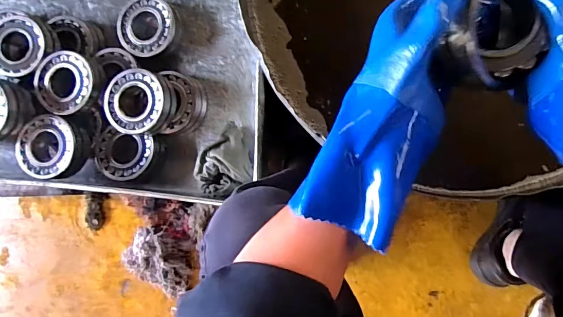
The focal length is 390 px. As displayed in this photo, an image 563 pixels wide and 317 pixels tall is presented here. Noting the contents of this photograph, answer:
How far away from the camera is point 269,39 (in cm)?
51.5

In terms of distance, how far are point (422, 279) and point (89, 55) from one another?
77.5cm

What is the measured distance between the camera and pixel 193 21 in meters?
0.727

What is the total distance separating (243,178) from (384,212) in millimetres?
404

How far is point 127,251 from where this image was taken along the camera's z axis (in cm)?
85.7

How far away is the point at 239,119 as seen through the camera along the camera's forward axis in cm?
71.2

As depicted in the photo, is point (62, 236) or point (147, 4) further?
point (62, 236)

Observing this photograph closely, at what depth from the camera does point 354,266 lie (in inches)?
31.72

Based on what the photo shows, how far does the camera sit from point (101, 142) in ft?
2.395

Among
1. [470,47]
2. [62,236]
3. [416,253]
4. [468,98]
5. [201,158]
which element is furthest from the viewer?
[62,236]

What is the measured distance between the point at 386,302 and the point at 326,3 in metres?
0.601

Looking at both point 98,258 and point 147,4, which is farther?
point 98,258

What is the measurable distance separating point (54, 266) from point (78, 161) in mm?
389

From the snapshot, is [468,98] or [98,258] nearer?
[468,98]

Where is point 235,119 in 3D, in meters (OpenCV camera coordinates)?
(-0.082, -0.074, 0.716)

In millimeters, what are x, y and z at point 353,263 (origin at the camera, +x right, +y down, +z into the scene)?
(152, 215, 804)

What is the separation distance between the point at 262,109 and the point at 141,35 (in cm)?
29.6

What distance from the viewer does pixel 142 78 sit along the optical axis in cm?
65.7

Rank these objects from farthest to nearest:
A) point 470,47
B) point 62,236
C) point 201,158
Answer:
1. point 62,236
2. point 201,158
3. point 470,47

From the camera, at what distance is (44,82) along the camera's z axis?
689mm

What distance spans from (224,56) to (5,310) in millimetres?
826

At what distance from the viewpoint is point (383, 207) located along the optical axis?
0.938 feet

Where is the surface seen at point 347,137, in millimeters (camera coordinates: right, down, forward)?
(50, -16, 284)
